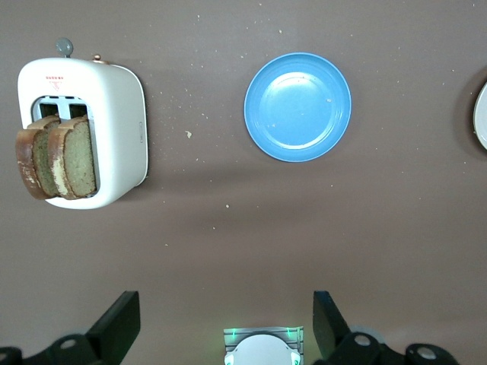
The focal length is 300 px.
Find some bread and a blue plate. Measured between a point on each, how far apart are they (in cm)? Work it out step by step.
Bread: pixel (31, 142), depth ≈ 36.4 cm
Blue plate: pixel (298, 99), depth ≈ 55.6 cm
Offset across the image ≈ 38.3 cm
Depth offset = 55.6 − 36.4 = 19.2 cm
Total distance = √(offset across the image² + depth offset²) = √(38.3² + 19.2²) = 42.8 cm
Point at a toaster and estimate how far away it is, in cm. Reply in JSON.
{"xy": [70, 87], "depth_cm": 40.4}
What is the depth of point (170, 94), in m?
0.560
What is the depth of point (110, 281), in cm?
67.9
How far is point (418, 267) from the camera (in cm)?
66.7
